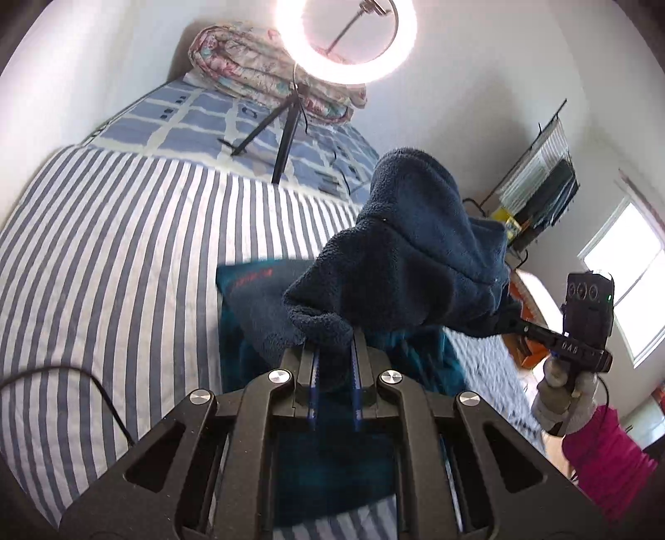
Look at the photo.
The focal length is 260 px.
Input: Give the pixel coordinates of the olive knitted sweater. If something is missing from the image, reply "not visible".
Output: not visible
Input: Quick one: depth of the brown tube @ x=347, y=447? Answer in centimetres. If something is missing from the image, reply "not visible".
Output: not visible
Input: Do you have the fleece in sight? Return a boolean.
Output: True
Input: From the camera's point of view, which is nearer: the spot at pixel x=503, y=168 or the spot at pixel x=359, y=336?
Output: The spot at pixel x=359, y=336.
